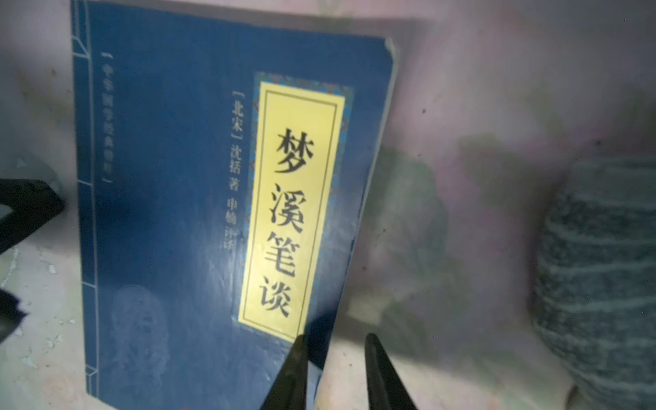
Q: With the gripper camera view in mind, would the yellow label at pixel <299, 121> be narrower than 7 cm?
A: yes
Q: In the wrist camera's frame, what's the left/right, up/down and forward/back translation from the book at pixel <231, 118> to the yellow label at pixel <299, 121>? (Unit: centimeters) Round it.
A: right 3 cm, down 0 cm, back 1 cm
